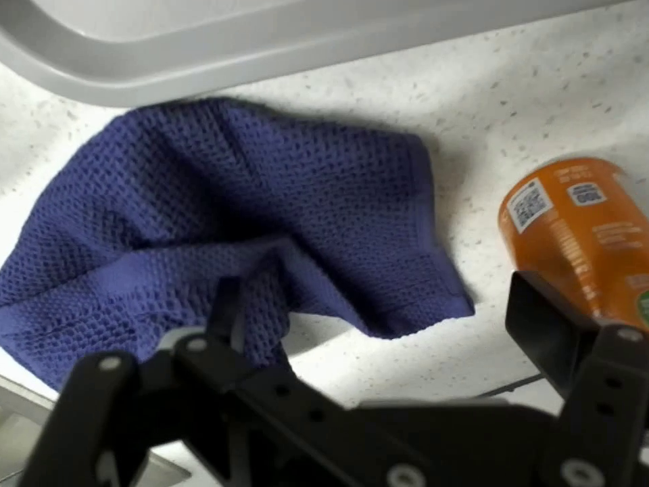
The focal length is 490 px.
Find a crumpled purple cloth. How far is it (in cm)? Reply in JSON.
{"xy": [224, 217], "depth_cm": 23.1}
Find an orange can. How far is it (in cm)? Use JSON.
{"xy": [610, 250], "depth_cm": 16.9}
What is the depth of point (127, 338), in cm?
25.2
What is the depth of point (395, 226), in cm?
21.8
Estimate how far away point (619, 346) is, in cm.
10.6
